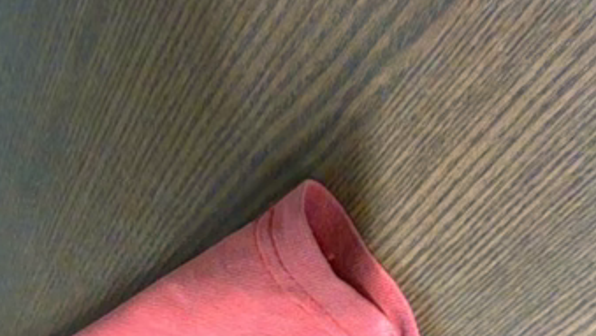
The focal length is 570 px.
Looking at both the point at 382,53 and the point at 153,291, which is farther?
the point at 153,291

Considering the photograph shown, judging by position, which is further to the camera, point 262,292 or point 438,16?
point 262,292

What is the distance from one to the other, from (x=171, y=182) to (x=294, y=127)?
0.161 feet

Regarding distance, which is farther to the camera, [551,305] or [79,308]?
[79,308]

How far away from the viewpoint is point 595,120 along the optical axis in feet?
0.418

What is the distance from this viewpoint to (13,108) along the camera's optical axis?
20.6cm

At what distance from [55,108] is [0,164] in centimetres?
4.3

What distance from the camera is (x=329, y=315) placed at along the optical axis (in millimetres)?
159

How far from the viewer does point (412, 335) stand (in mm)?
155

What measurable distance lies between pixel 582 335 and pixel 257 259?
0.085 metres

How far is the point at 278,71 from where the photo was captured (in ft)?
0.513

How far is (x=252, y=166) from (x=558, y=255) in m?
0.084

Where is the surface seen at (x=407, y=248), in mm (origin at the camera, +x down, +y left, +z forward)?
(22, -29, 153)

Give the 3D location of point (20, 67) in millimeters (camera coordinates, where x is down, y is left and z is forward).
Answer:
(-36, 99, 199)

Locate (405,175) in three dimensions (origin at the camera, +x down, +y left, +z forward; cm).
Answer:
(0.2, -2.7, 14.8)

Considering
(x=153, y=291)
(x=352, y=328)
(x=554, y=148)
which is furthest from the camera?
(x=153, y=291)

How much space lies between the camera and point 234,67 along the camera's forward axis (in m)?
0.162

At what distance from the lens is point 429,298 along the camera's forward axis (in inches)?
6.06

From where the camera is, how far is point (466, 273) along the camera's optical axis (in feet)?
0.485

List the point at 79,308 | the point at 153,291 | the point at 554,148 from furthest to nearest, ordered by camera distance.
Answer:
the point at 79,308
the point at 153,291
the point at 554,148

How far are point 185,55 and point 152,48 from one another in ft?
0.040

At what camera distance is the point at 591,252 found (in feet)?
0.440

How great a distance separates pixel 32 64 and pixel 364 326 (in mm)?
142
